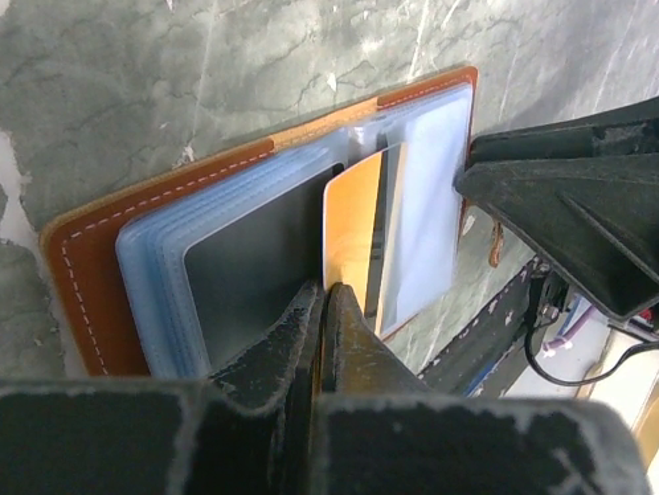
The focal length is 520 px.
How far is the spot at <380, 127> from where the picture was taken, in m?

0.158 m

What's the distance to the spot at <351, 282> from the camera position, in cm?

17.0 cm

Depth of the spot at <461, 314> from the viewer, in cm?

28.0 cm

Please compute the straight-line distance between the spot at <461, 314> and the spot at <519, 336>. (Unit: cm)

11.7 cm

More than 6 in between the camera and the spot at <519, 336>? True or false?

true

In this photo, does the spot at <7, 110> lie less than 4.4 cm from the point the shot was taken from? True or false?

false

